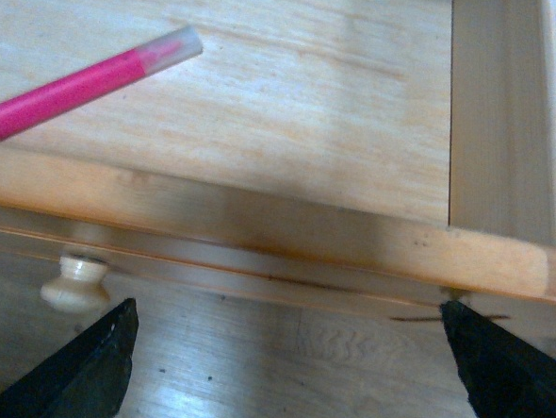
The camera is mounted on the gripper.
(1) Is the gripper going to be short of the knob at (76, 281) even after moving 2 in in the direction it points? Write 1 for yes and 0 for no.
Solution: 0
(2) Need the left-right offset of the knob at (76, 281) wrt the fingertips.
Solution: 2.9 in left, approximately.
